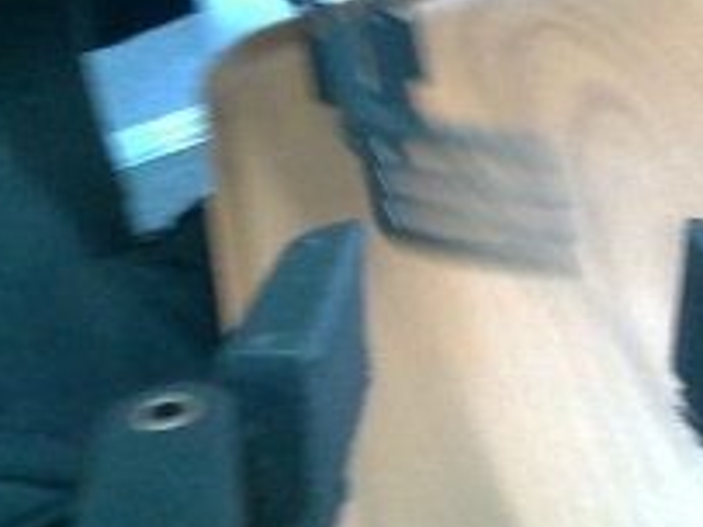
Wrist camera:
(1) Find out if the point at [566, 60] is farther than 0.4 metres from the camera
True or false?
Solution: false
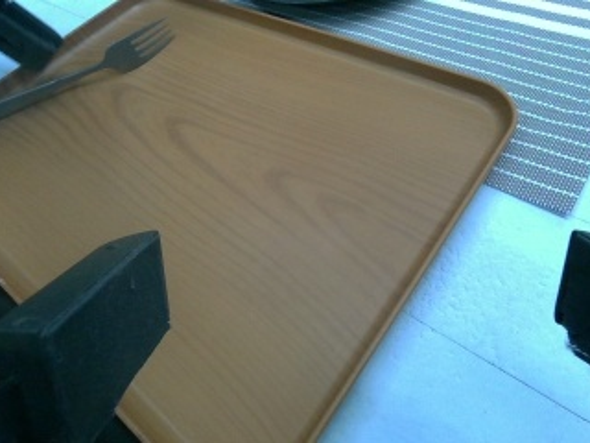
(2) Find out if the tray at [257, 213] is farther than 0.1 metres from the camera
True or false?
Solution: true
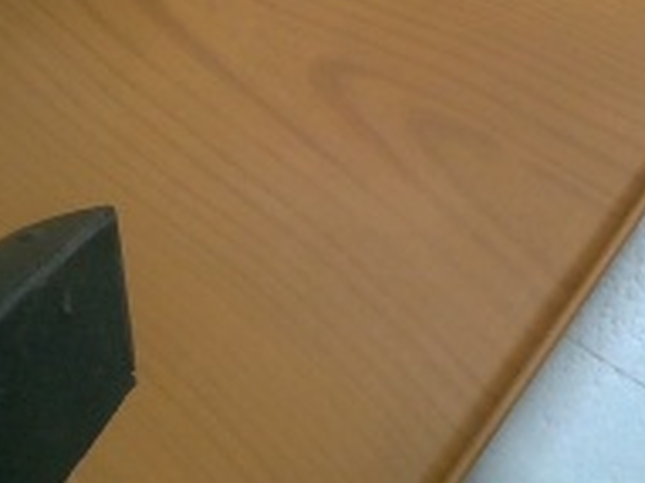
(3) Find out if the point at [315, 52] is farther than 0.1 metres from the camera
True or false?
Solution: true
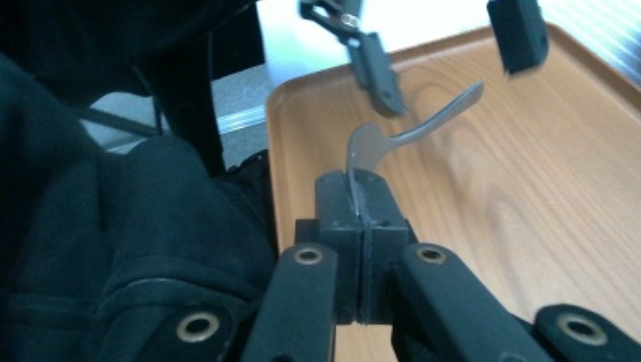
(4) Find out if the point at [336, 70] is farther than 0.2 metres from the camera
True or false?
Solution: true
